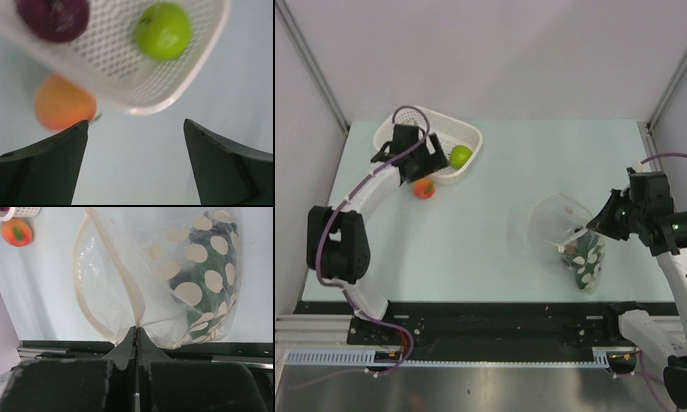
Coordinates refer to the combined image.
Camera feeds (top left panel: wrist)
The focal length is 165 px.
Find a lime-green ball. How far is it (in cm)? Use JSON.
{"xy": [162, 30], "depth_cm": 20.2}
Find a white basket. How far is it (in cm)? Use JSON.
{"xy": [127, 72], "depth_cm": 26.4}
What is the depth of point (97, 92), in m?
0.182
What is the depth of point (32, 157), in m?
0.070
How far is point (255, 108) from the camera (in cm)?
42.6
